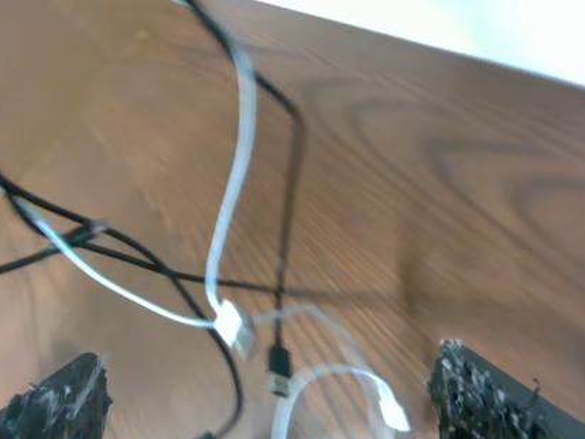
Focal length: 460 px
The Euclidean distance from the gripper fingertips to the small plug at pixel (x=279, y=353) is 33.8 cm.
